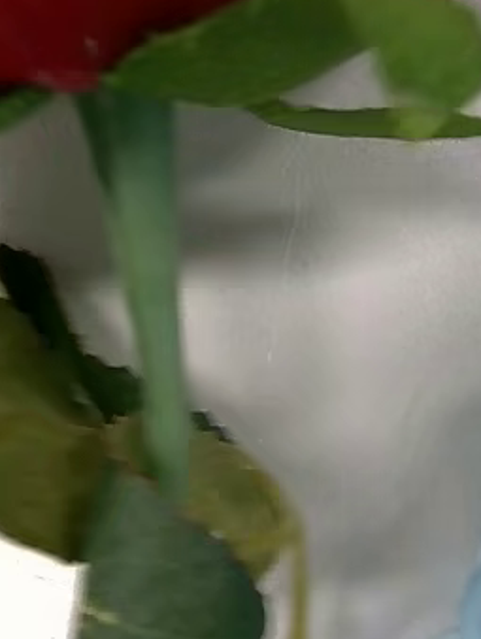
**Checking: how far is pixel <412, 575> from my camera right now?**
11 centimeters.

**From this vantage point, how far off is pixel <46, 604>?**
11 centimeters.

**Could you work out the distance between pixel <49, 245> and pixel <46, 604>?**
6 centimeters.

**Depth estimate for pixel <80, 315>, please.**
10 centimeters.

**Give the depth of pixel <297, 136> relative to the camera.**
9 centimeters.

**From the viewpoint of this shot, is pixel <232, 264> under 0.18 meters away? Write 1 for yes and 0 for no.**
1

